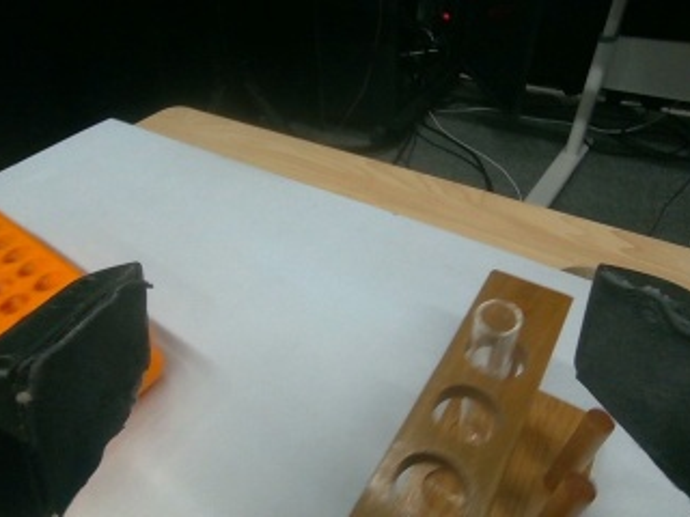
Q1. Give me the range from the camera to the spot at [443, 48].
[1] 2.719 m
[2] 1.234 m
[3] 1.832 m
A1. [3] 1.832 m

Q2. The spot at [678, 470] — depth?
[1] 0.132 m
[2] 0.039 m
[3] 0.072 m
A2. [3] 0.072 m

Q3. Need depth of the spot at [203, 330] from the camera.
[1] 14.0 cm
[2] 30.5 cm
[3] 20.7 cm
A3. [2] 30.5 cm

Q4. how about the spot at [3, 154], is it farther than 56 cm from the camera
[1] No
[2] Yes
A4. [2] Yes

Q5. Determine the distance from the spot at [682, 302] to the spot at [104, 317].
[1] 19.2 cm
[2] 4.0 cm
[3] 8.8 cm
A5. [3] 8.8 cm

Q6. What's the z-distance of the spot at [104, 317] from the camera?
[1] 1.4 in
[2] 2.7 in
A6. [2] 2.7 in

